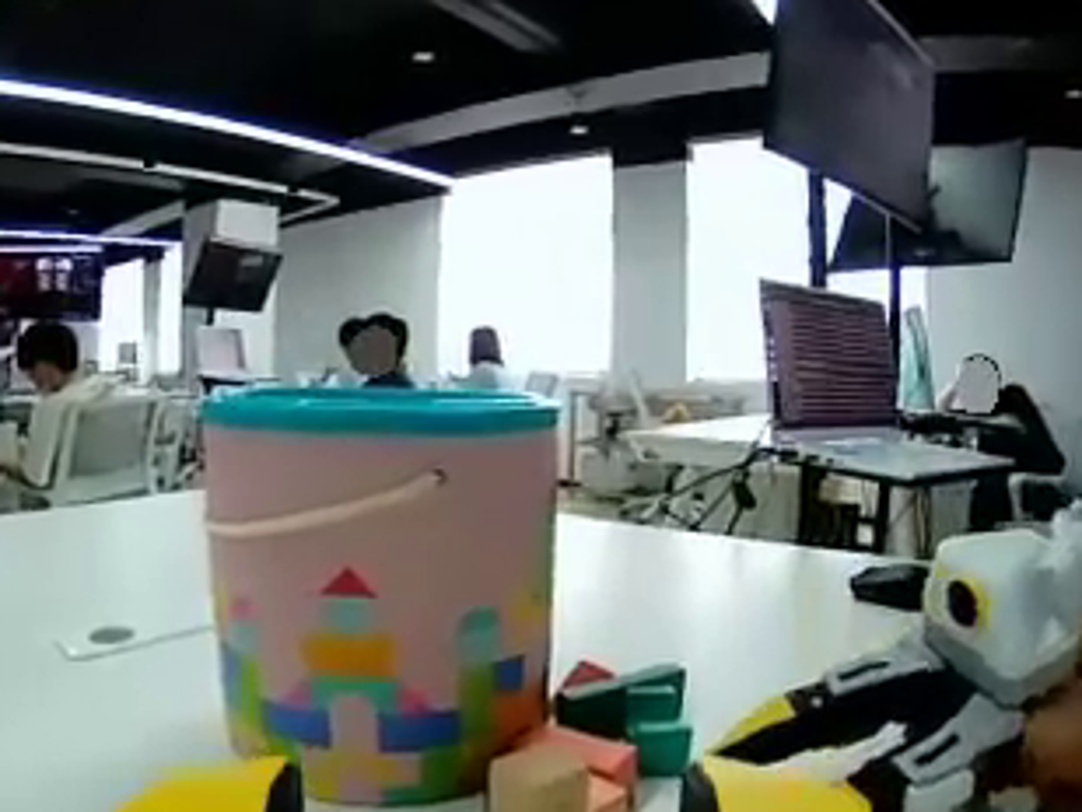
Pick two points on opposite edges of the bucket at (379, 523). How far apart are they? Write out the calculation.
Physical span ≈ 17.1 cm
Edge pixels: (215, 596), (548, 596)
Span in the image = 548 - 215 = 333 px
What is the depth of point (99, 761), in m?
0.355
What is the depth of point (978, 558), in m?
0.269
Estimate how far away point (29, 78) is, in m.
3.079
